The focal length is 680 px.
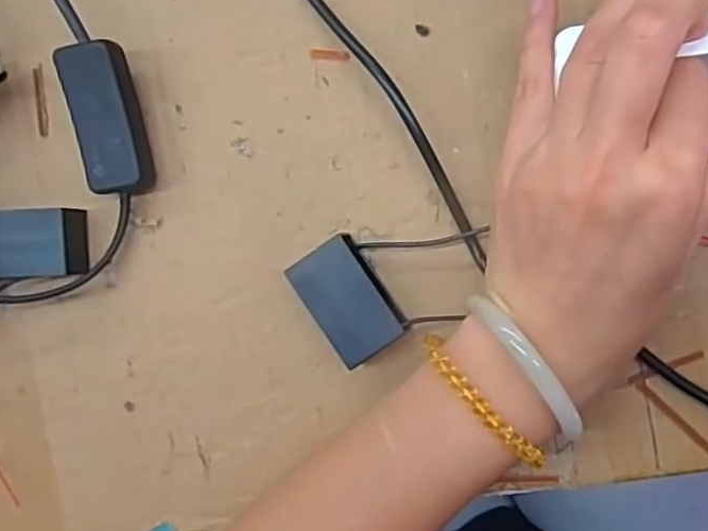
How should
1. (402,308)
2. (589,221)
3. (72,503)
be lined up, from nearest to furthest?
(589,221) < (402,308) < (72,503)

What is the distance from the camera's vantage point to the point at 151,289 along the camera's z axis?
0.305 m

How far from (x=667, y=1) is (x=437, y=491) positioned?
0.172 meters

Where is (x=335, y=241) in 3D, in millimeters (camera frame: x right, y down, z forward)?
(-7, -9, 269)

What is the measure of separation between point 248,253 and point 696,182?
0.591 ft

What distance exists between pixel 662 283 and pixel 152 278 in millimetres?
209

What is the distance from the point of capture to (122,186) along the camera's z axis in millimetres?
288

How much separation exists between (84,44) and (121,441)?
0.168m

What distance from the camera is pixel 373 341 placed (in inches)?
10.55

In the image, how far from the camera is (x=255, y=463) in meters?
0.301

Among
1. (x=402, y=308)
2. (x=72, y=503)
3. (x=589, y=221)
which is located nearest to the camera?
(x=589, y=221)

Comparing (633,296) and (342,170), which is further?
(342,170)

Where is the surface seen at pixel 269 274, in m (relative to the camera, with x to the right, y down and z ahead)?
(-0.036, 0.004, 0.296)

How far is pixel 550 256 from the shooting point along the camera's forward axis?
215 millimetres

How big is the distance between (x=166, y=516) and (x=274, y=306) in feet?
0.356

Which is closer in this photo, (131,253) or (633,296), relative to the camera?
(633,296)

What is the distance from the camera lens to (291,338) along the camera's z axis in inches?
11.57

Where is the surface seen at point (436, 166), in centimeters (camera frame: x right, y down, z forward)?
(3.3, -3.9, 26.9)

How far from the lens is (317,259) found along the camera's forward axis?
0.272 m

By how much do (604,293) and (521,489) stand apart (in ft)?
0.353

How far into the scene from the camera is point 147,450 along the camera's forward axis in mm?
307

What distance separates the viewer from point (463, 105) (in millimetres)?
278
